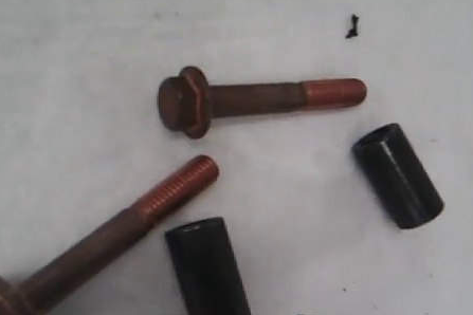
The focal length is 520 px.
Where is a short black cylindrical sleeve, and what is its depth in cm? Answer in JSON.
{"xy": [208, 281], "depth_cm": 14.2}
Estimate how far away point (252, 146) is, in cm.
16.4
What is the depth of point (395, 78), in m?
0.190
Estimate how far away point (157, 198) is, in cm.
14.3
